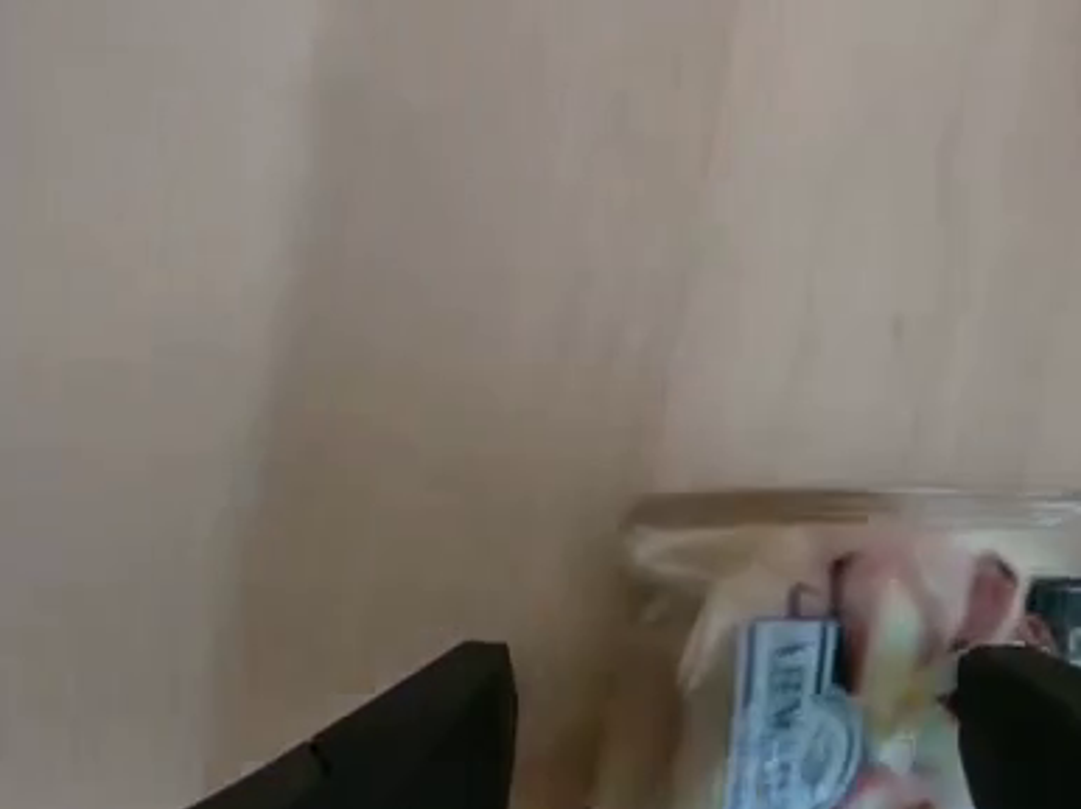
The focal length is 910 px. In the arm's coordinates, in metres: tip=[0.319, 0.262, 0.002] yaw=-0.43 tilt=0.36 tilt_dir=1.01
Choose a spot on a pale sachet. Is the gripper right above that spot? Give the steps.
Pale sachet: pixel (897, 734)
Where the gripper would land: (734, 659)
Gap right in the image ≈ 0.021 m
Gap up in the image ≈ -0.010 m
Image right, in the arm's axes = (cos(yaw), sin(yaw)) = (cos(-0.43), sin(-0.43)) = (0.909, -0.417)
Image up, in the arm's axes = (-sin(yaw), cos(yaw)) = (0.417, 0.909)
Move = gap right × image right + gap up × image up = 0.021 × (0.909, -0.417) + (-0.010) × (0.417, 0.909) = (0.015, -0.018) m
Goal = tip + move = (0.319, 0.262) + (0.015, -0.018) = (0.334, 0.244) m
Distance to move = √(0.015² + (-0.018)²) = 0.023 m
Lined up (within 0.02 m)? 0.023 ≥ 0.02, so no
